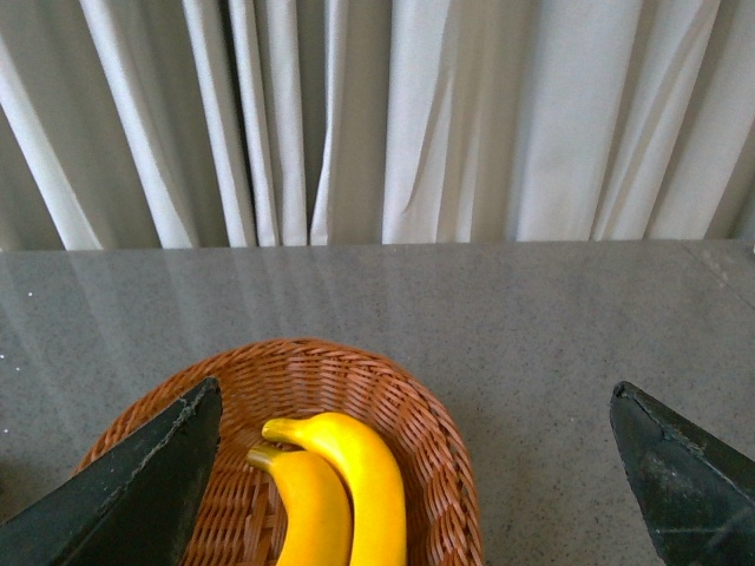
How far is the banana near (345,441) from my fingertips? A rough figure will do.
roughly 24cm
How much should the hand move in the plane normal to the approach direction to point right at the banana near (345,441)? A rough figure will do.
3cm left / 18cm down
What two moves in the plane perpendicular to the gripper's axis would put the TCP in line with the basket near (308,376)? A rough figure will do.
6cm left / 18cm down
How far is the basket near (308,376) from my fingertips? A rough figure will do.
roughly 29cm
